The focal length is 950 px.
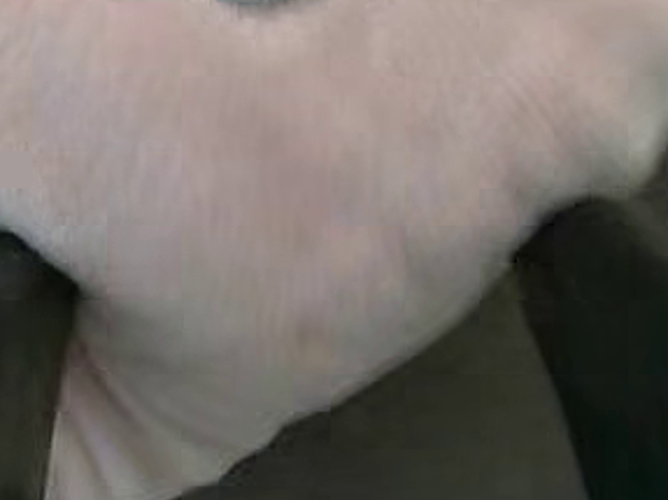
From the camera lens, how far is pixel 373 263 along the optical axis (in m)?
0.085

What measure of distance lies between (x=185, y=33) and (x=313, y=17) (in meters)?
0.010

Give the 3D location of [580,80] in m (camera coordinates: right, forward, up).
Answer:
(0.021, 0.085, 0.015)

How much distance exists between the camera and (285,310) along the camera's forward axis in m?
0.086

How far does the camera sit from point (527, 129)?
8.4 cm

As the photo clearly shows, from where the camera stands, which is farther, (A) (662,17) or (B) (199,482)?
(B) (199,482)

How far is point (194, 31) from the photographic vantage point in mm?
72

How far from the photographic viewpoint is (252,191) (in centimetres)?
7.9

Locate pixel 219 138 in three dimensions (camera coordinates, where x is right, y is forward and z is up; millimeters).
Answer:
(-9, 76, 9)

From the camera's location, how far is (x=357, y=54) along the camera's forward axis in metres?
0.077

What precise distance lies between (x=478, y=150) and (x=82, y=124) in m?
0.034

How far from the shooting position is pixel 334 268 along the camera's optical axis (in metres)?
0.084

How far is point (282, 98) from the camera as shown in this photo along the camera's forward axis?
7.6 cm

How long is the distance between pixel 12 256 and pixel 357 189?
0.030 m

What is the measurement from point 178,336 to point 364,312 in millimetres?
17

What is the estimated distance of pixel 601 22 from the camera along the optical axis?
85mm

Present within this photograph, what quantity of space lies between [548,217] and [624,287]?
0.42 inches

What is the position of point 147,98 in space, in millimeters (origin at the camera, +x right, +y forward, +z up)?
(-15, 73, 12)
